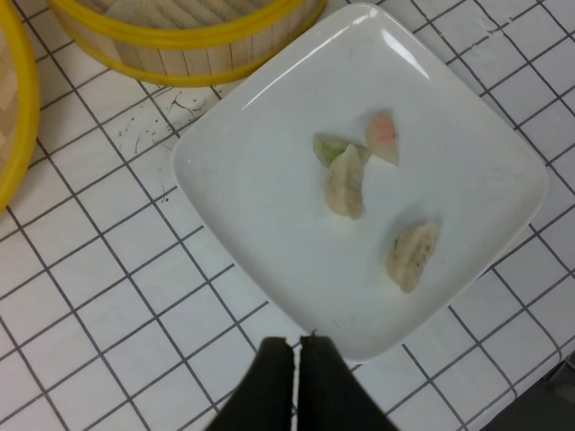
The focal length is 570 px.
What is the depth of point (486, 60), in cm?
49.8
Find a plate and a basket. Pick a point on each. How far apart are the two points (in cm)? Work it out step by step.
Plate: at (357, 68), depth ≈ 48.1 cm
Basket: at (201, 42), depth ≈ 42.1 cm
Offset across the image ≈ 12.1 cm
Depth offset = 48.1 - 42.1 = 6.0 cm
Distance = √(offset across the image² + depth offset²) = √(12.1² + 6.0²) = 13.5 cm
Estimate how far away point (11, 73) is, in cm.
42.2
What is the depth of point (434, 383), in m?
0.432
